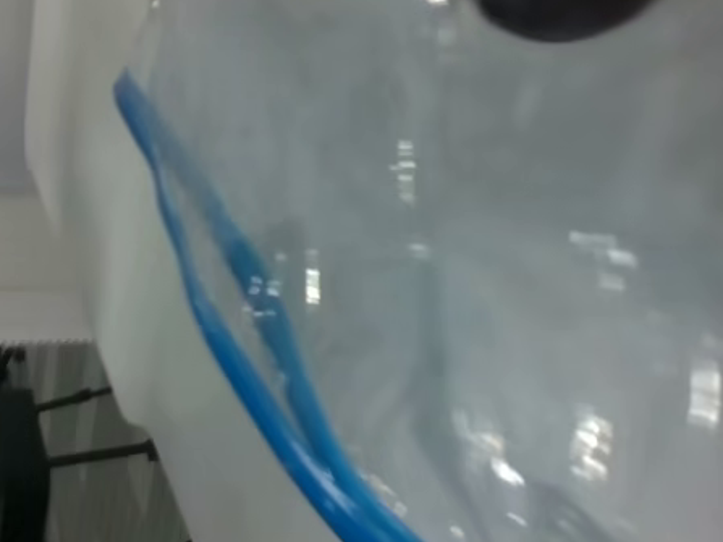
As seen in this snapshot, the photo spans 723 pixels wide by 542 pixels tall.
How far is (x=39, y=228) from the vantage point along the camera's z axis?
156.4 centimetres

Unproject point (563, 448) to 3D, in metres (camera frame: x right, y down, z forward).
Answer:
(0.044, 0.039, 0.217)

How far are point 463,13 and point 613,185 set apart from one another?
0.07 meters

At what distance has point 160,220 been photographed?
490 mm

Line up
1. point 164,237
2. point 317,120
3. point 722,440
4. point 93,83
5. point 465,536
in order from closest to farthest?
point 722,440, point 465,536, point 317,120, point 164,237, point 93,83

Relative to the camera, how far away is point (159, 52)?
1.622 feet

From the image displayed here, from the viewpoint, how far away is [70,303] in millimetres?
1654

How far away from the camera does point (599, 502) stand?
20.6 cm

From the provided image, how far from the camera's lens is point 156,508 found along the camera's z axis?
10.731 ft

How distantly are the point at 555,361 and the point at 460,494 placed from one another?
4.8 centimetres

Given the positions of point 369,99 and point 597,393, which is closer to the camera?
point 597,393

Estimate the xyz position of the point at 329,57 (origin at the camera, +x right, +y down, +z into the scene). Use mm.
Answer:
(-11, -72, 325)

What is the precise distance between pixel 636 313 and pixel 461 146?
7.4 centimetres

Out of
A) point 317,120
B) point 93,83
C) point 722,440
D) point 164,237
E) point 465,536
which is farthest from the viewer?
point 93,83

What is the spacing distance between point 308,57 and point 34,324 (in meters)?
1.43

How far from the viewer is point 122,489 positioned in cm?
367.3

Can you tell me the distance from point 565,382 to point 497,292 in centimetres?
3.2

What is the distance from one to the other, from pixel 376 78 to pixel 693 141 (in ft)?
0.42

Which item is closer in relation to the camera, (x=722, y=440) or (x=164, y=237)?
(x=722, y=440)

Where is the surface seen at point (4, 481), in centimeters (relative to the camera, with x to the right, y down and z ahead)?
(-20.9, 12.3, 57.1)

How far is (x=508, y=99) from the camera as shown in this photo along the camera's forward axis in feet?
0.78

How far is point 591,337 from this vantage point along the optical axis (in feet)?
0.69
